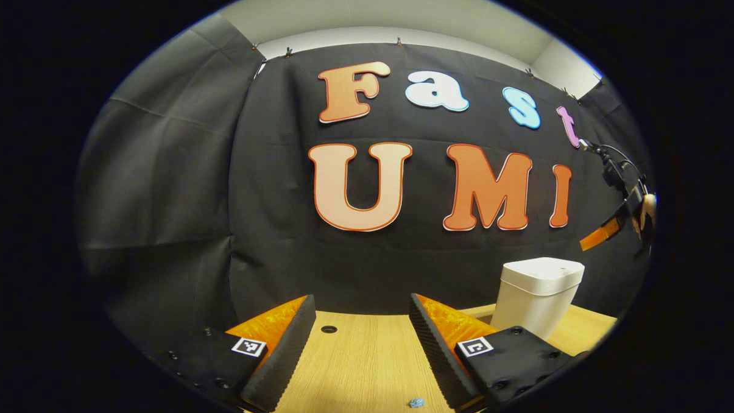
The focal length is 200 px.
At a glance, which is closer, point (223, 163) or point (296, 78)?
point (223, 163)

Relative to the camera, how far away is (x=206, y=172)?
0.453 m

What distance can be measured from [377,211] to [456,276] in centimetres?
38.6

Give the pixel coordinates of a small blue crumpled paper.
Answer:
(416,402)

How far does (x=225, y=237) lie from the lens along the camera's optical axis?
497mm

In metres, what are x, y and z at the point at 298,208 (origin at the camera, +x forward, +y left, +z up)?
(0.661, 0.241, -0.005)

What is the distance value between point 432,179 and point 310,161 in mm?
424

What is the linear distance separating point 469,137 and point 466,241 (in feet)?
1.341

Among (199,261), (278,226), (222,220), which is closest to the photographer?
(199,261)

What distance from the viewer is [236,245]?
0.522 m

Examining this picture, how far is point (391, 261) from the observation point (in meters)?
0.610

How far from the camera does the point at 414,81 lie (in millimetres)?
601

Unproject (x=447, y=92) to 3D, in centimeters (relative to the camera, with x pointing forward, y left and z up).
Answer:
(58.5, -31.1, 49.7)

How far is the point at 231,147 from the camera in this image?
561 mm

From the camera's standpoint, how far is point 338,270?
2.057 feet

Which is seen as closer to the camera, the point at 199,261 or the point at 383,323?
the point at 199,261

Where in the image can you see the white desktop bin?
(537, 294)

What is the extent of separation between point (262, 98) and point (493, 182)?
96.4 cm

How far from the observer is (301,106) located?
65.3cm
